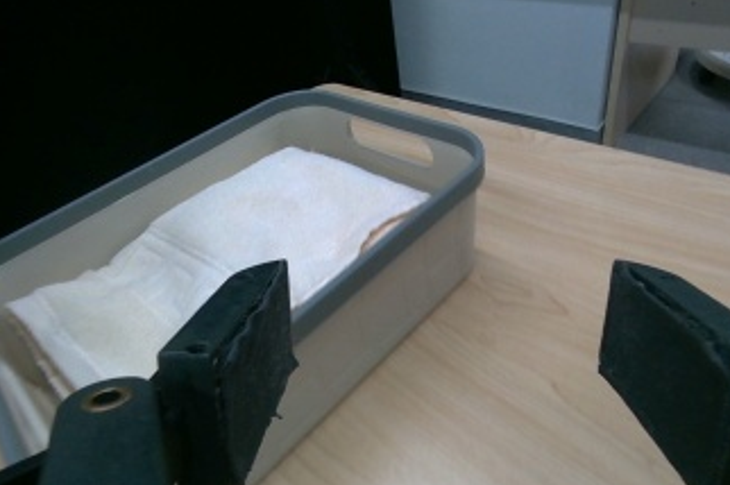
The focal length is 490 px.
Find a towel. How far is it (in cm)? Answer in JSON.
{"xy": [300, 209], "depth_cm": 31.5}
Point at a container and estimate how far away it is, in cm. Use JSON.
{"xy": [375, 302], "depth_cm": 24.9}
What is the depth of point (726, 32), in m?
1.084
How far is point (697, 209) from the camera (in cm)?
34.6
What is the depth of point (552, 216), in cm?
36.3
